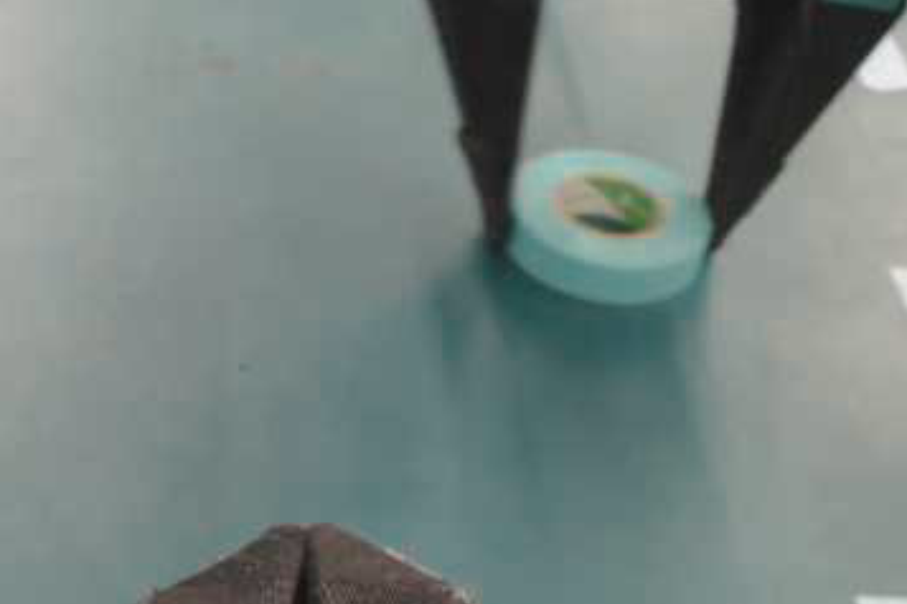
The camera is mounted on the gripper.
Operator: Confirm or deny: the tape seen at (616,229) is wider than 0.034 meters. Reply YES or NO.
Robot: YES.
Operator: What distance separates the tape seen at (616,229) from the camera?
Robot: 0.399 meters.
